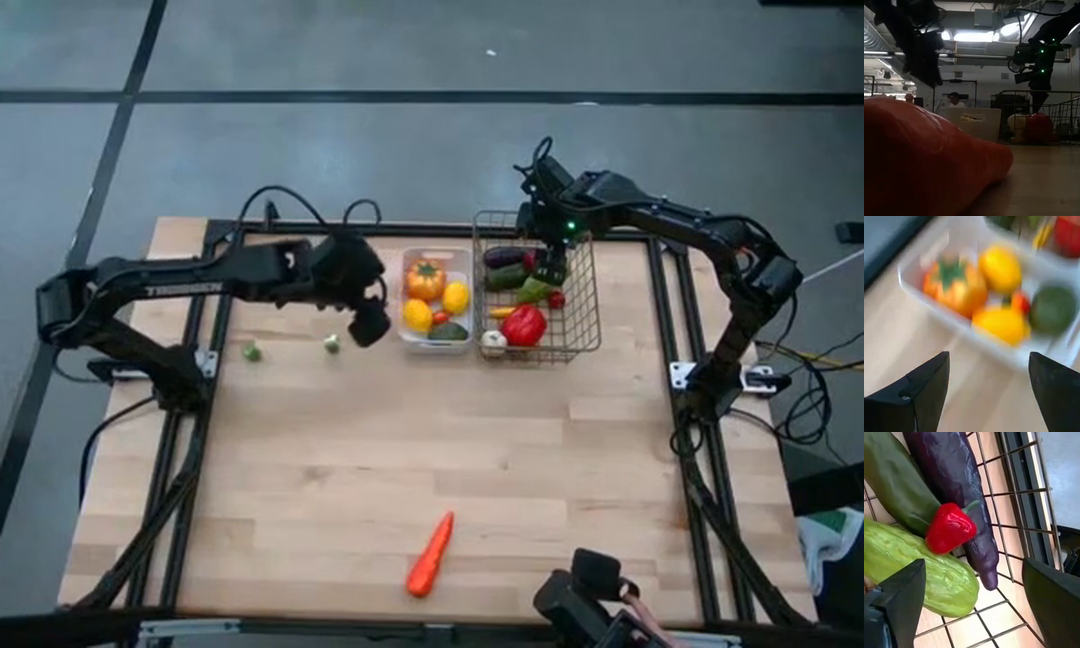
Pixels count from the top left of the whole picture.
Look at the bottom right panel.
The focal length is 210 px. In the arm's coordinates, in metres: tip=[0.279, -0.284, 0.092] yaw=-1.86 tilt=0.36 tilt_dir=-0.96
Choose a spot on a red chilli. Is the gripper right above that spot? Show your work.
Red chilli: pixel (949, 528)
Where the gripper would land: (950, 554)
Offset right in the picture ≈ -0.004 m
Offset up in the picture ≈ 0.021 m
Picture right, in the arm's axes = (cos(yaw), sin(yaw)) = (cos(-1.86), sin(-1.86)) = (-0.285, -0.958)
Picture up, in the arm's axes = (-sin(yaw), cos(yaw)) = (0.958, -0.285)
Move = offset right × picture right + offset up × picture up = -0.004 × (-0.285, -0.958) + 0.021 × (0.958, -0.285) = (0.021, -0.002) m
Goal = tip + move = (0.279, -0.284) + (0.021, -0.002) = (0.300, -0.286) m
Length of the move = √(0.021² + (-0.002)²) = 0.021 m
Lined up (within 0.02 m)? 0.021 ≥ 0.02, so no
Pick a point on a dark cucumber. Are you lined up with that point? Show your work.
Dark cucumber: pixel (885, 475)
Where the gripper would land: (950, 554)
Offset right in the picture ≈ -0.045 m
Offset up in the picture ≈ 0.057 m
Picture right, in the arm's axes = (cos(yaw), sin(yaw)) = (cos(-1.86), sin(-1.86)) = (-0.285, -0.958)
Picture up, in the arm's axes = (-sin(yaw), cos(yaw)) = (0.958, -0.285)
Move = offset right × picture right + offset up × picture up = -0.045 × (-0.285, -0.958) + 0.057 × (0.958, -0.285) = (0.067, 0.027) m
Goal = tip + move = (0.279, -0.284) + (0.067, 0.027) = (0.346, -0.257) m
Length of the move = √(0.067² + 0.027²) = 0.072 m
Lined up (within 0.02 m)? 0.072 ≥ 0.02, so no
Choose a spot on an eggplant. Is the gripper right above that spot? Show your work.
Eggplant: pixel (951, 486)
Where the gripper would land: (950, 554)
Offset right in the picture ≈ 0.003 m
Offset up in the picture ≈ 0.051 m
Picture right, in the arm's axes = (cos(yaw), sin(yaw)) = (cos(-1.86), sin(-1.86)) = (-0.285, -0.958)
Picture up, in the arm's axes = (-sin(yaw), cos(yaw)) = (0.958, -0.285)
Move = offset right × picture right + offset up × picture up = 0.003 × (-0.285, -0.958) + 0.051 × (0.958, -0.285) = (0.048, -0.017) m
Goal = tip + move = (0.279, -0.284) + (0.048, -0.017) = (0.327, -0.301) m
Length of the move = √(0.048² + (-0.017)²) = 0.051 m
Lined up (within 0.02 m)? 0.051 ≥ 0.02, so no
